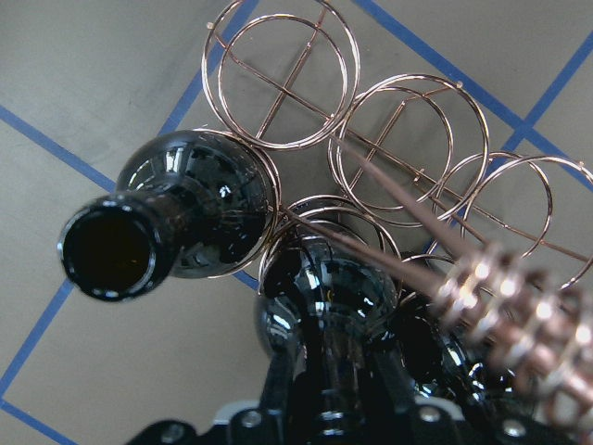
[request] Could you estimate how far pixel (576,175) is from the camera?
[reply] ~35.9 centimeters
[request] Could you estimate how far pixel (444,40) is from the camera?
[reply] ~33.8 centimeters
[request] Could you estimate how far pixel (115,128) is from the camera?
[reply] ~35.2 centimeters
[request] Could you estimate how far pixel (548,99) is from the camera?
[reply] ~34.7 centimeters
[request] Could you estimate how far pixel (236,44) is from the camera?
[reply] ~33.9 centimeters
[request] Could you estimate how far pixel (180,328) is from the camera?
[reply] ~38.7 centimeters
